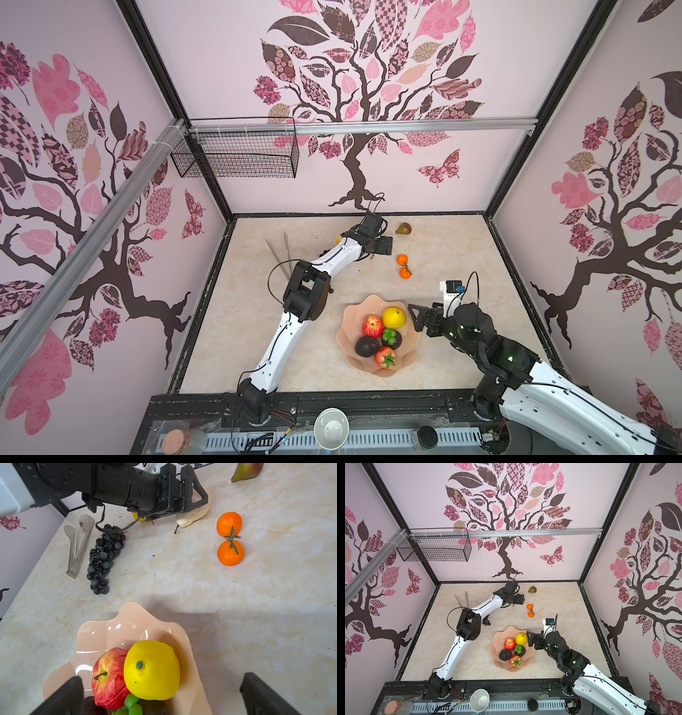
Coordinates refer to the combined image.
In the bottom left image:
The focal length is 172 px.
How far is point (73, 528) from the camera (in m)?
0.63
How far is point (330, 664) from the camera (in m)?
0.19
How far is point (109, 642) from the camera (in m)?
0.30
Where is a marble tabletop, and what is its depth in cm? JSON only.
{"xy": [296, 598], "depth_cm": 23.6}
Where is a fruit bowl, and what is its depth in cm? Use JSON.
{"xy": [125, 620], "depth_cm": 28.0}
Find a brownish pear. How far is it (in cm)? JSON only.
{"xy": [249, 465], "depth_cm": 35.3}
